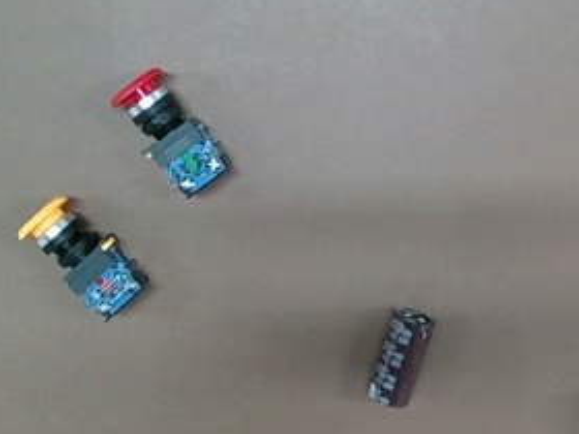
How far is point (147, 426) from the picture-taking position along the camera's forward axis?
0.57 metres

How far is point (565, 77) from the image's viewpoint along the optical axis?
0.51 m

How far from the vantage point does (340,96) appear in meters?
0.52

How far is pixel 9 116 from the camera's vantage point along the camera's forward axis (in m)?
0.54

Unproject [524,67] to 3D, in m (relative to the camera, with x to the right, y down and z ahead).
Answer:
(0.153, -0.098, 0.509)

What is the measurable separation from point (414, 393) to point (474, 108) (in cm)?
20.2

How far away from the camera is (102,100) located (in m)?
0.53

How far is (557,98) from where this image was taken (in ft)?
1.68

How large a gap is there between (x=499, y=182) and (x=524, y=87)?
0.07 metres

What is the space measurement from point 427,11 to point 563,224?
0.17 m

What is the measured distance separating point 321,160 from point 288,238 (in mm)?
57

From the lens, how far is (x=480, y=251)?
53.3 cm

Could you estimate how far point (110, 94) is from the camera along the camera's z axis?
53.3 centimetres

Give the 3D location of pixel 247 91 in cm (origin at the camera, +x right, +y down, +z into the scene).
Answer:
(-2.6, -8.1, 52.6)

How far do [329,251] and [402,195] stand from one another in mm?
61

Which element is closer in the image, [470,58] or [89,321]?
[470,58]

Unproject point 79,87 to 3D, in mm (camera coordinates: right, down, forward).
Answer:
(-133, -83, 534)

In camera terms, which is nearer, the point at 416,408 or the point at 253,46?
the point at 253,46

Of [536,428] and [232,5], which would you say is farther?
[536,428]

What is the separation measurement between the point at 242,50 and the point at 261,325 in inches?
7.24

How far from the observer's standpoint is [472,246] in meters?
0.53
